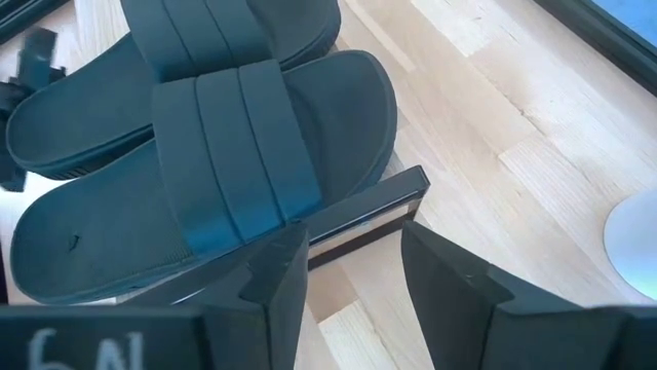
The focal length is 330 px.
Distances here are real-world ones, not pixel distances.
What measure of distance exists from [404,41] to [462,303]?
38.6 centimetres

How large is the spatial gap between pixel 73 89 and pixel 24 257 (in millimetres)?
122

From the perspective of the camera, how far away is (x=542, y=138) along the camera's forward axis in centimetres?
32.9

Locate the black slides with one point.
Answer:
(206, 154)

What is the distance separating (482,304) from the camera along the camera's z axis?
2.47 inches

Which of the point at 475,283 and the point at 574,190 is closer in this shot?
the point at 475,283

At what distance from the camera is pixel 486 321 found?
0.204 feet

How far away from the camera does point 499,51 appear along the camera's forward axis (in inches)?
14.47

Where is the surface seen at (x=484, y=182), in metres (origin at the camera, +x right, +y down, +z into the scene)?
(0.152, -0.001, 0.328)

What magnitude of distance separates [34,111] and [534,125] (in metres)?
0.434

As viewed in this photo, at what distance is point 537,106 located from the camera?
340 millimetres

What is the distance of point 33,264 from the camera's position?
0.192 metres

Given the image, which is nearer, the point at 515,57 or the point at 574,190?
the point at 574,190

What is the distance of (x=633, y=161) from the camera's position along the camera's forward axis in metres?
0.305

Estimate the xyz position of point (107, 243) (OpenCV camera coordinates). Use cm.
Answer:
(-12.7, 3.4, 19.0)

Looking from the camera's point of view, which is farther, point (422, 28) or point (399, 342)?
point (422, 28)

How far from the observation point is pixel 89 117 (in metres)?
0.231

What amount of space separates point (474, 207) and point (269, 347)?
0.992 feet
